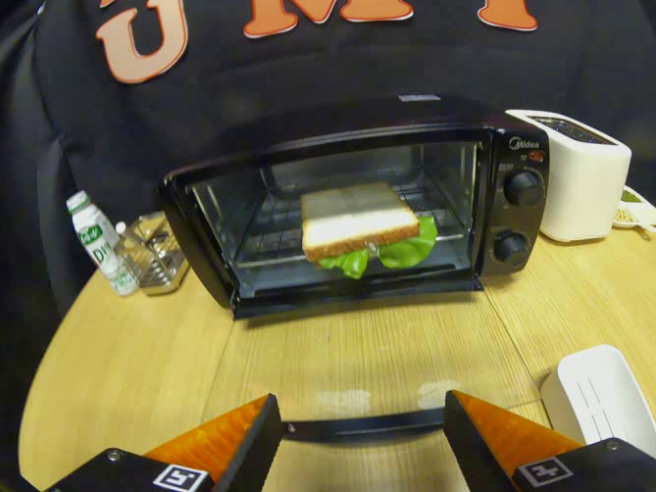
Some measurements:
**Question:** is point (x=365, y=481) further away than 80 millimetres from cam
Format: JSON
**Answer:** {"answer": true}

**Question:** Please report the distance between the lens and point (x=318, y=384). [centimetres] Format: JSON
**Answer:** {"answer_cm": 25.5}

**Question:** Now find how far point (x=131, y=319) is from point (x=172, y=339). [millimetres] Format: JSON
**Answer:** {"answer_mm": 99}

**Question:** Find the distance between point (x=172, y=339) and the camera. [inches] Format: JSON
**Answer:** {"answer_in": 13.0}

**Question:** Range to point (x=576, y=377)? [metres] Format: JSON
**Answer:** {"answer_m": 0.166}

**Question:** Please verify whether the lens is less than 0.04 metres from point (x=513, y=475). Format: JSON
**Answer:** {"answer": false}

